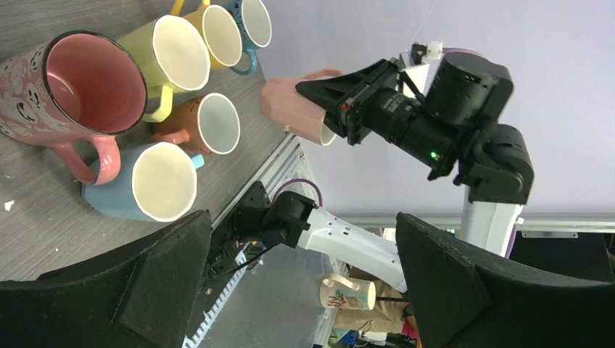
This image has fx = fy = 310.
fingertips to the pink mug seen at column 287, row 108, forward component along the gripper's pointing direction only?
Roughly 25.9 centimetres ahead of the tips.

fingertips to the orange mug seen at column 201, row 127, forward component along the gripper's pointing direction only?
Roughly 23.9 centimetres ahead of the tips.

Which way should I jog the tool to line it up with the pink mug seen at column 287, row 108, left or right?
I'd say left.

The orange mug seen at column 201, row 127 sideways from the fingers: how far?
I'd say 13.9 centimetres to the left.

